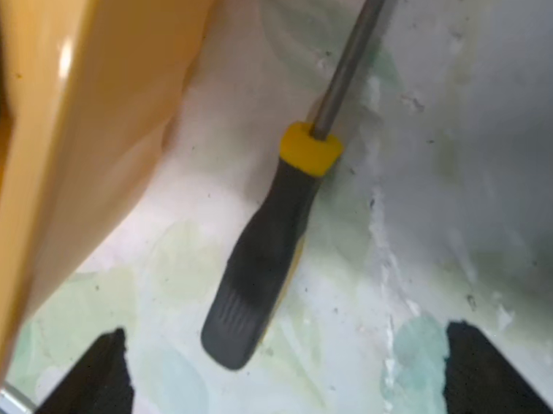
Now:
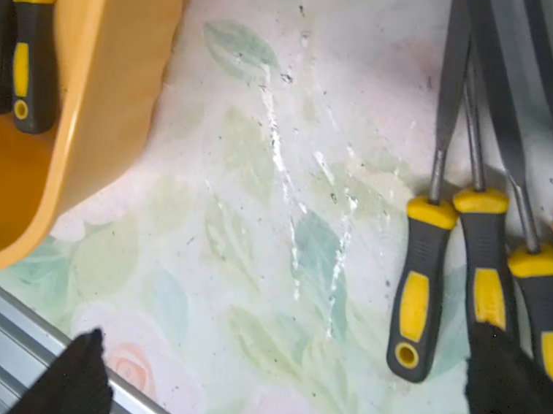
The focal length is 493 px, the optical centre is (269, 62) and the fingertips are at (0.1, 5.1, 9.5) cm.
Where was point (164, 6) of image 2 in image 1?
out of view
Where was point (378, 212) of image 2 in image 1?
[549, 337]
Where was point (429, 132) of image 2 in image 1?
out of view
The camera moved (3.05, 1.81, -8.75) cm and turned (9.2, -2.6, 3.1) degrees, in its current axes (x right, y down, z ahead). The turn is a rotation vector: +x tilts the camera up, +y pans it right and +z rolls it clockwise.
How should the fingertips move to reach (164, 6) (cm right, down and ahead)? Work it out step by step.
Match in image 1: out of view, so can't triangulate
Depth by eye ≈ 18.3 cm
Right of the camera ≈ -3.9 cm
Down from the camera ≈ -1.9 cm
Offset = (right, down, depth) − fingertips = (-3.9, -1.9, 18.3) − (0.1, 5.1, 9.5) = (-4.0, -7.0, 8.8) cm
Would closing now pinch that exact spot? no
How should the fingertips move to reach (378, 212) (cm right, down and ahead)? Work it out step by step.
Match in image 1: (549, 337)
Lens distortion: small
Corrected for the turn = (549, 337) rotated by (-9.2, 2.6, -3.1) degrees = (633, 444)
Shift in x = 633 − 378 = 255 px
Pixels from centre = 633 − 269 = 364 px
Depth = (focal length × move right − pixels from centre × move ahead) / shift = (493 × 3.05 − 364 × (-8.75)) / 255 = (1503.65 − (-3185)) / 255 = 4688.65 / 255 = 18.4 cm
Right of the camera ≈ 4.1 cm
Down from the camera ≈ 5.2 cm
Offset = (right, down, depth) − fingertips = (4.1, 5.2, 18.4) − (0.1, 5.1, 9.5) = (4.0, 0.1, 8.9) cm
Would closing now pinch that exact spot? no
